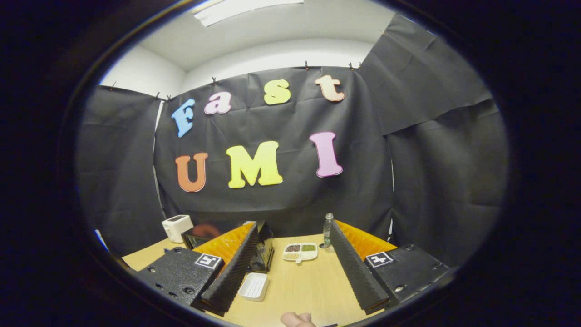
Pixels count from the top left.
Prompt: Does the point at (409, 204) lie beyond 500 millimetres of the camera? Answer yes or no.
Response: yes

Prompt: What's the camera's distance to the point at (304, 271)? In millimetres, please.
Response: ~419 millimetres

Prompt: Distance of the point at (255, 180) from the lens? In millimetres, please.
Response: ~887 millimetres

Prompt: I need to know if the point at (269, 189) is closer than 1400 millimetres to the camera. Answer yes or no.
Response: yes

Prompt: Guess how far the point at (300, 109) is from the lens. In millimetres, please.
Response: ~899 millimetres

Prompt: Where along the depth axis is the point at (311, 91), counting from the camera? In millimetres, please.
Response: ~900 millimetres

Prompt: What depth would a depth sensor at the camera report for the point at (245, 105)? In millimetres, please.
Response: ~907 millimetres

